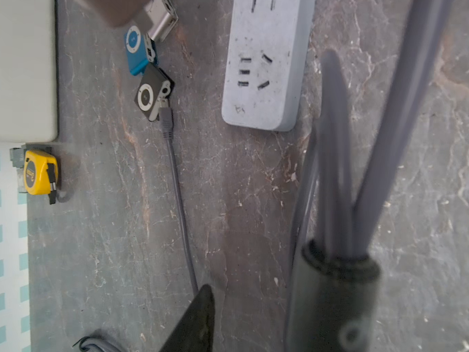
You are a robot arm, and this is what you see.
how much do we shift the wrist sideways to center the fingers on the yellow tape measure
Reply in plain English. Best guess: 11.6 inches left.
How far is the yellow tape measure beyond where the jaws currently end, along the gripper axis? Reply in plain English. The yellow tape measure: 8.3 inches.
